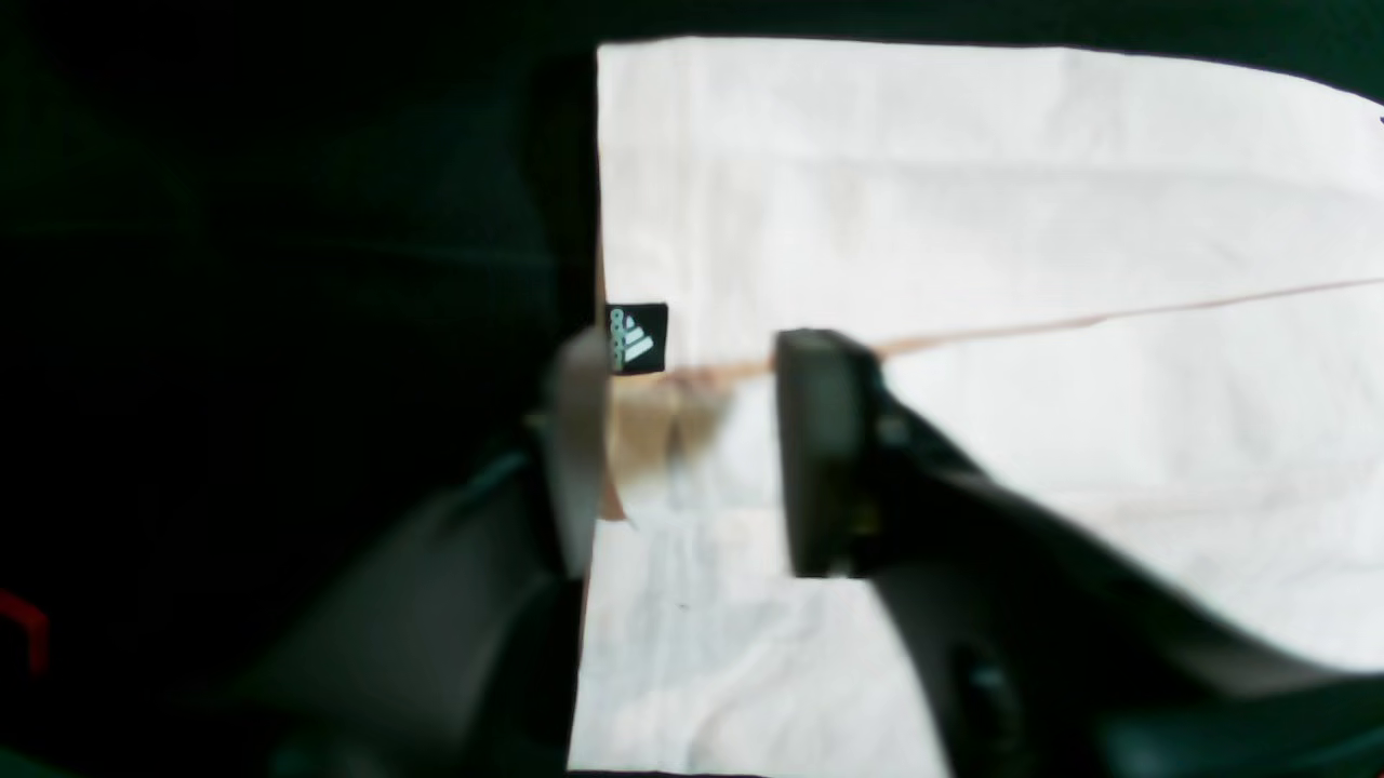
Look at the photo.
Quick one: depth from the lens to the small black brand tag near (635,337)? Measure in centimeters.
15
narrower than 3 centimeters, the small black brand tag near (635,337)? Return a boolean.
true
